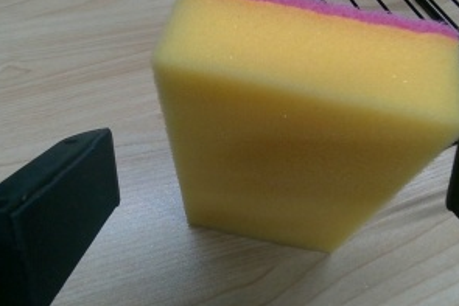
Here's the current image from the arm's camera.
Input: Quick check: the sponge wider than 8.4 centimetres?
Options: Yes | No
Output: No
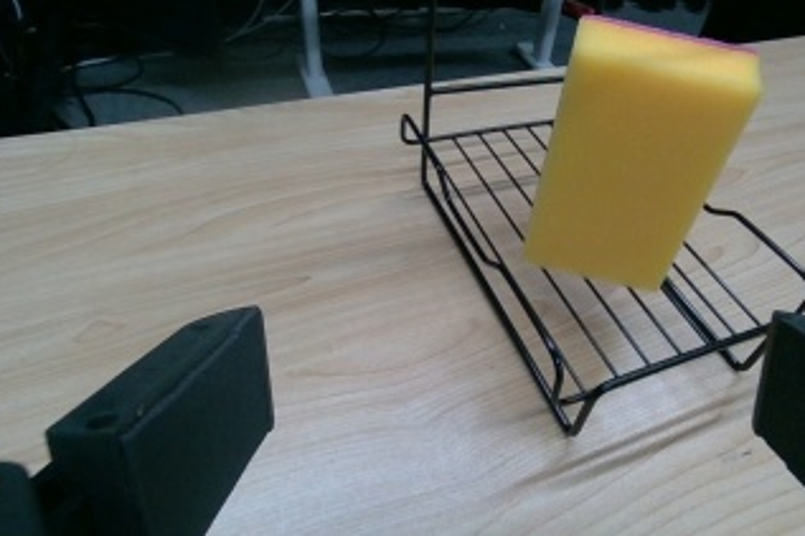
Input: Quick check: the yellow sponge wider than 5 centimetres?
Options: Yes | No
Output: Yes
